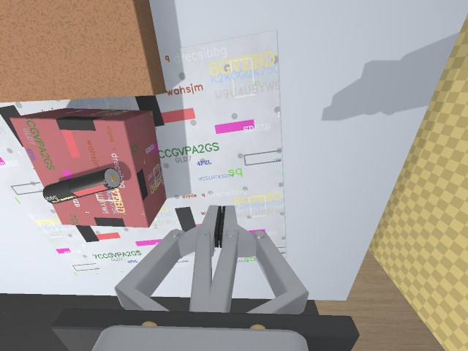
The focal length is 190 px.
I need to move sideways to line up with the box located at <77, 50>, and the move is 13.4 cm to the left.
For alignment with the battery, the direction of travel is left.
Compared with the fingertips, the box located at <93, 149> sits off to the side by 12.9 cm to the left.
The three-part move needed to put the fingertips on the spot at <28, 93> is 19.6 cm to the left, 6.8 cm up and 9.5 cm forward.
